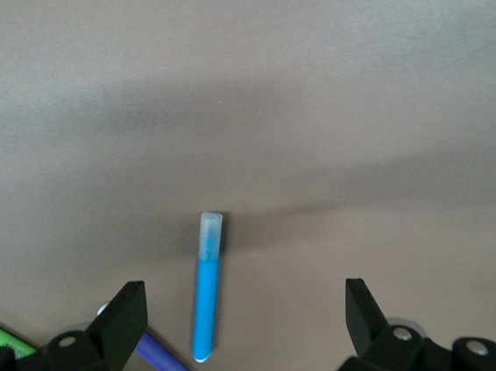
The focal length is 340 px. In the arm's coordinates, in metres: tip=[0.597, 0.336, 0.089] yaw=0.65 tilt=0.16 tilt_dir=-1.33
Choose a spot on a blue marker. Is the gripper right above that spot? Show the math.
Blue marker: at (210, 220)
Spot straight below the gripper: (260, 211)
Offset right in the image ~ -0.036 m
Offset up in the image ~ -0.005 m
Image right, in the arm's axes = (cos(yaw), sin(yaw)) = (cos(0.65), sin(0.65)) = (0.796, 0.605)
Image up, in the arm's axes = (-sin(yaw), cos(yaw)) = (-0.605, 0.796)
Move = offset right * image right + offset up * image up = -0.036 * (0.796, 0.605) + (-0.005) * (-0.605, 0.796) = (-0.026, -0.026) m
Target = tip + move = (0.597, 0.336) + (-0.026, -0.026) = (0.571, 0.310) m
Length of the move = sqrt((-0.026)**2 + (-0.026)**2) = 0.037 m
Lined up (within 0.02 m)? 0.037 >= 0.02, so no
